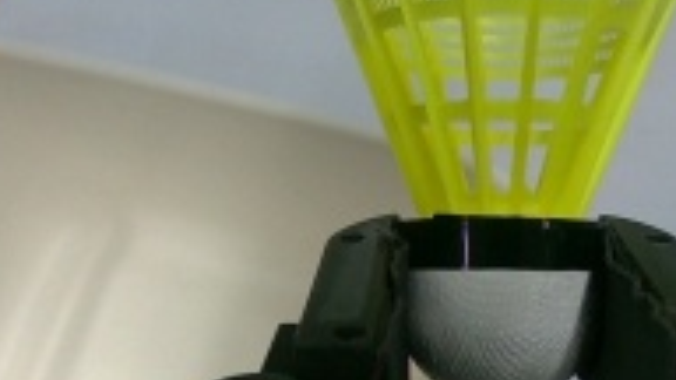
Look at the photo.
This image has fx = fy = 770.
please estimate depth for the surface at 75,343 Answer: About 0.360 m
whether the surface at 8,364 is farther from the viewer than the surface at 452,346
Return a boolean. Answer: True
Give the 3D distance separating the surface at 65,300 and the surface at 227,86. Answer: About 0.128 m
